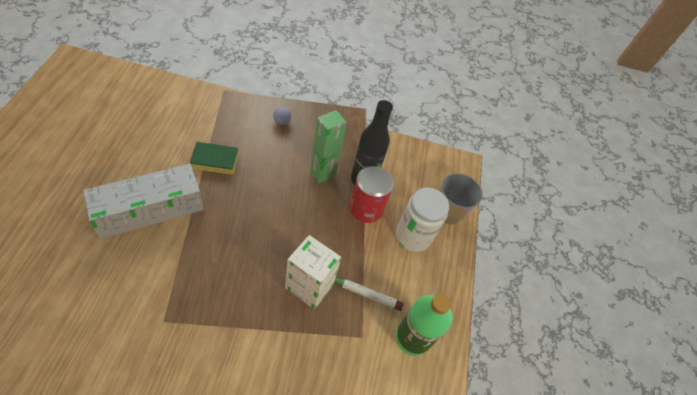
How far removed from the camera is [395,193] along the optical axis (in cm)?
105.9

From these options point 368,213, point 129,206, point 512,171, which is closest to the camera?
point 129,206

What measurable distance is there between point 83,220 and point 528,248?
147.9 centimetres

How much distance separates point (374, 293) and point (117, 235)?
50.5 cm

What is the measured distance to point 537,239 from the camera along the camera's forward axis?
1.80m

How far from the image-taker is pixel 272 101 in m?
1.16

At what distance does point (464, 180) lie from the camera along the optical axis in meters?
1.01

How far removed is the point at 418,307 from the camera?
2.525ft

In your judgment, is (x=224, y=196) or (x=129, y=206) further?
(x=224, y=196)

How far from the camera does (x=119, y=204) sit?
86.6 centimetres

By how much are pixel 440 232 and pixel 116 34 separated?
1.82 metres

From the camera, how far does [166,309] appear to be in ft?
2.76

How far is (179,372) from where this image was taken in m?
0.79

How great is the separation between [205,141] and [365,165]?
370 millimetres

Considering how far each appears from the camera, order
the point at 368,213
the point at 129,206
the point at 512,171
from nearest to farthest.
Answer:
the point at 129,206, the point at 368,213, the point at 512,171

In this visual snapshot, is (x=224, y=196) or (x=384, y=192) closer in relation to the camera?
(x=384, y=192)

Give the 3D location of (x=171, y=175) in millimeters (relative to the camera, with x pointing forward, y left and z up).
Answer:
(917, 345, 42)

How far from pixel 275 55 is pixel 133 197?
144.6 centimetres

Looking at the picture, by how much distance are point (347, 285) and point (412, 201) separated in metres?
0.20

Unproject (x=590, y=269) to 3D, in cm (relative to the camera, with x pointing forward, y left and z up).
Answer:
(176.3, -90.6, -26.9)

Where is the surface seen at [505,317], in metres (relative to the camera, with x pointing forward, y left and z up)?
(1.603, -0.536, -0.407)

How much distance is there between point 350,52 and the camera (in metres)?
2.26
